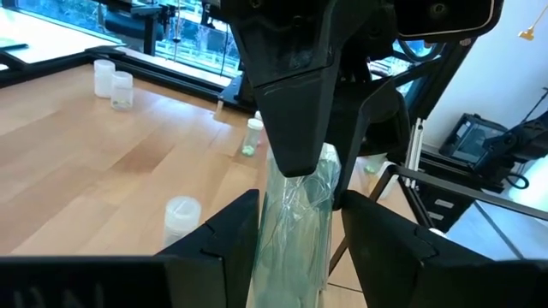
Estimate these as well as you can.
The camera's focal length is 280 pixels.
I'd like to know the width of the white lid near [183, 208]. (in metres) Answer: about 0.031 m
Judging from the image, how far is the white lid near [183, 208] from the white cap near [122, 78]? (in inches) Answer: about 13.2 in
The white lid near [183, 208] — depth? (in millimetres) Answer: about 262 mm
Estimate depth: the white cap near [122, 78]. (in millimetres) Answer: about 478 mm
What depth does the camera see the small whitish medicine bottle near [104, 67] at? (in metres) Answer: about 0.491 m
